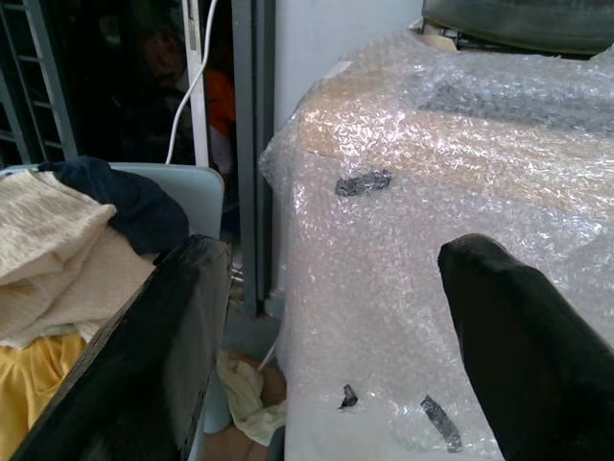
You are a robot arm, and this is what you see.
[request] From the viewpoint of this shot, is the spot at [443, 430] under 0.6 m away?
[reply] yes
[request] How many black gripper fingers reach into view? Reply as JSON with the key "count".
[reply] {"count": 2}
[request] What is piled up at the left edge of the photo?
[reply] Clothes or other fabric items
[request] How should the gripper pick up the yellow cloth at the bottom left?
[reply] Pinch a loose fold and lift gently
